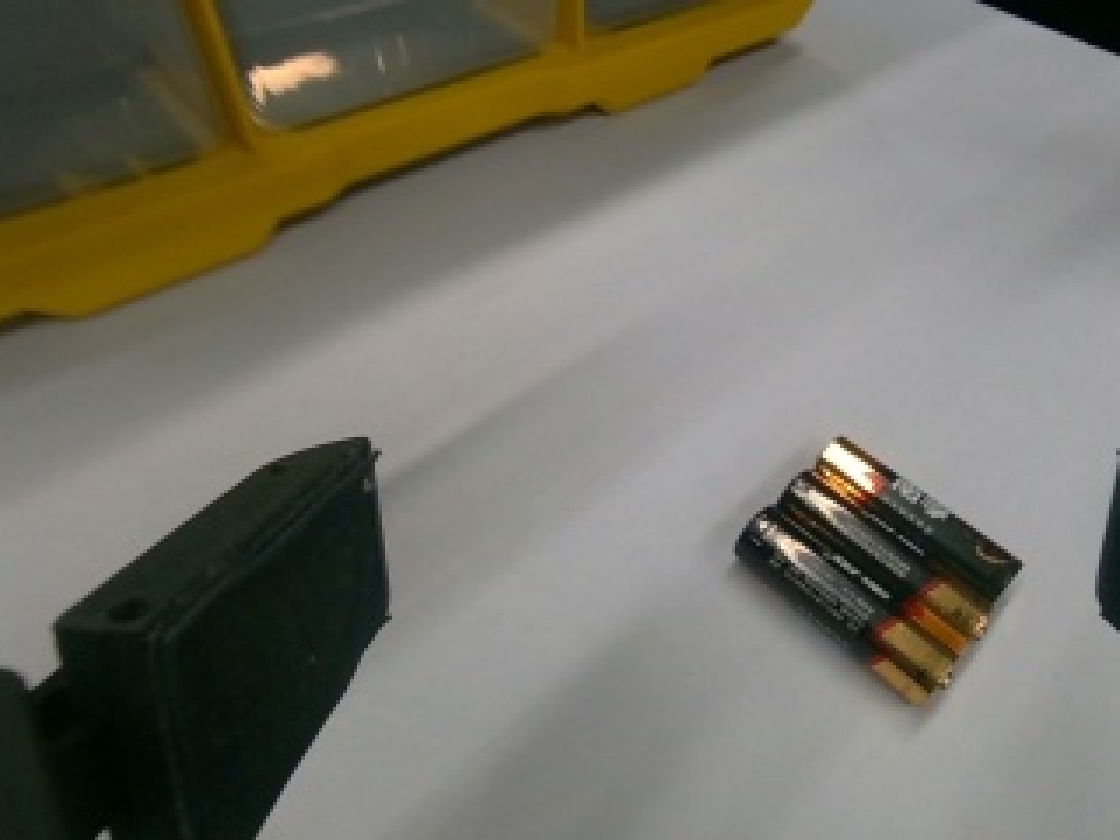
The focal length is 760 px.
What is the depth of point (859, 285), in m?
0.239
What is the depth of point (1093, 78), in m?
0.363
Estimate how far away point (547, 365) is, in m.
0.202
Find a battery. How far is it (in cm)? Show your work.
Position in the image: (894, 505)
Endpoints: (824, 455), (1006, 586)
Size in the image = √((1006 - 824)² + (586 - 455)²) = 224 px
True size ≈ 4.8 cm
Depth = focal length × true size / size in the image = 760 × 4.8 / 224 = 16.3 cm
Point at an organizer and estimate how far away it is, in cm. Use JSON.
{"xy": [145, 127], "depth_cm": 19.4}
